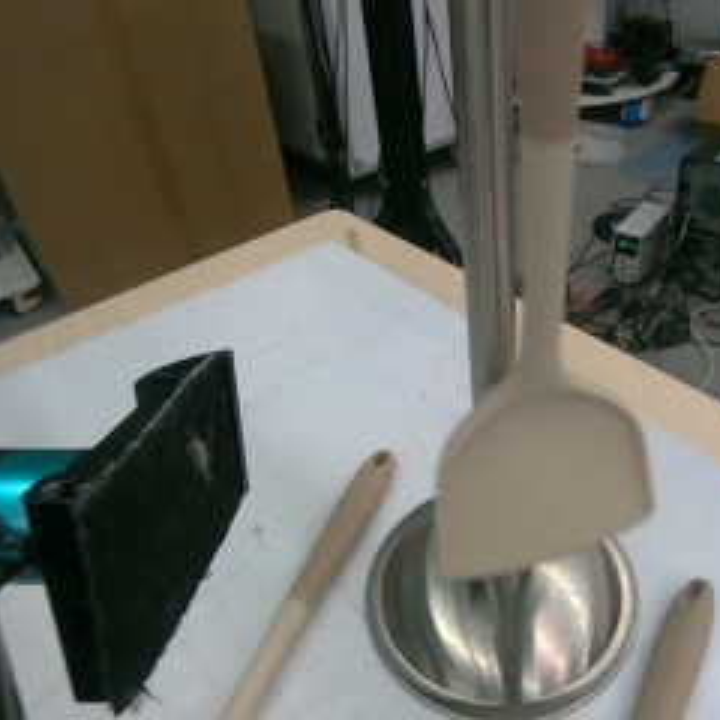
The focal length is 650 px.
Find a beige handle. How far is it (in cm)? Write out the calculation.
Location: (682, 637)
Edges: (655, 644), (700, 659)
Size in pixels = √((700 − 655)² + (659 − 644)²) = 47 px
Real size ≈ 2.1 cm
Distance from the camera = focal length × real size / size in pixels = 650 × 2.1 / 47 = 29.0 cm
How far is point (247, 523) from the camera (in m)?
0.410
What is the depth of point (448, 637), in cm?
33.4
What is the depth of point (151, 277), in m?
1.947
